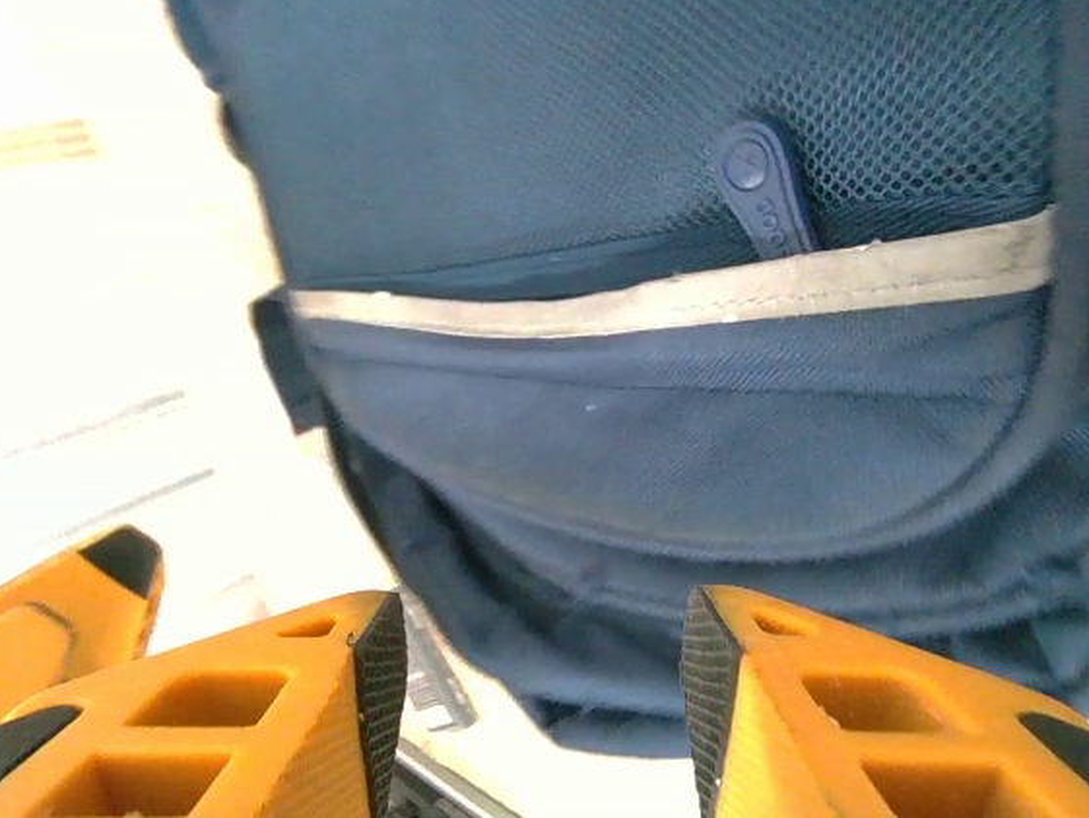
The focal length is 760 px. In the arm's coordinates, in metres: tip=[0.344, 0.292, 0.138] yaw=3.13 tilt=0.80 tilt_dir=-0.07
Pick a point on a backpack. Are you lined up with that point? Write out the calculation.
Backpack: pixel (715, 220)
Where the gripper would land if lowered straight down: (796, 458)
Offset right in the image: about -0.020 m
Offset up in the image: about 0.039 m
Image right, in the arm's axes = (cos(yaw), sin(yaw)) = (cos(3.13), sin(3.13)) = (-1.000, 0.012)
Image up, in the arm's axes = (-sin(yaw), cos(yaw)) = (-0.012, -1.000)
Move = offset right * image right + offset up * image up = -0.020 * (-1.000, 0.012) + 0.039 * (-0.012, -1.000) = (0.020, -0.039) m
New position = tip + move = (0.344, 0.292) + (0.020, -0.039) = (0.364, 0.253) m
Distance to move = sqrt(0.020^2 + (-0.039)^2) = 0.044 m
Lined up (within 0.02 m)? 0.044 >= 0.02, so no
